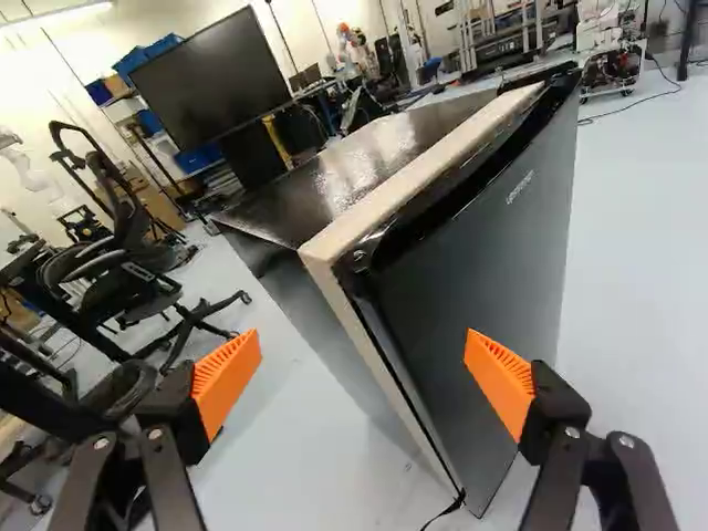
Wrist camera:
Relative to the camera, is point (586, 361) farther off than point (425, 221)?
yes
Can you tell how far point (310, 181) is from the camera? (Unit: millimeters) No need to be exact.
404 mm
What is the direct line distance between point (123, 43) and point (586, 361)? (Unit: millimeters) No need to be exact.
6306 mm
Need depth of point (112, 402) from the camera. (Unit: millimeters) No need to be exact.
810 mm
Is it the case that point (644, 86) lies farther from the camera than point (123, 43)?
no
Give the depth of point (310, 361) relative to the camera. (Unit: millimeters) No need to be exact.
1147 mm
